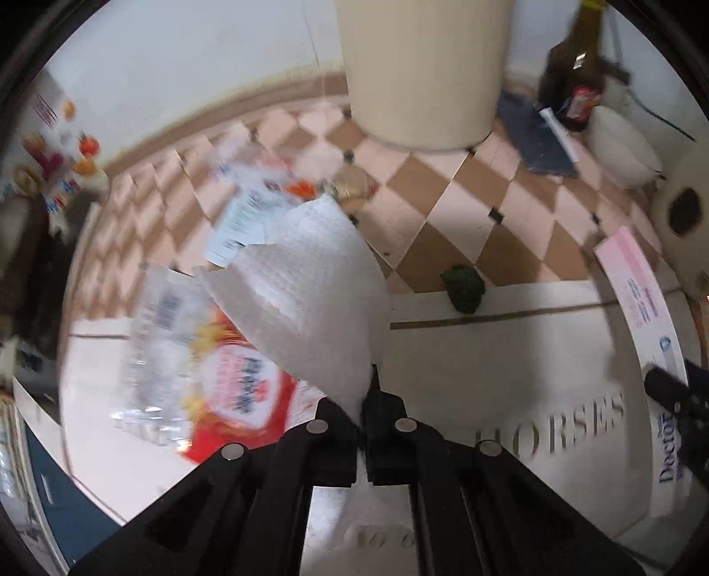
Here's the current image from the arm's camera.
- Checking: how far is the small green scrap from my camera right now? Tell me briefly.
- About 18.8 centimetres from the camera.
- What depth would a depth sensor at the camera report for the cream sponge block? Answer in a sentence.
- No cream sponge block in view, so I can't say.
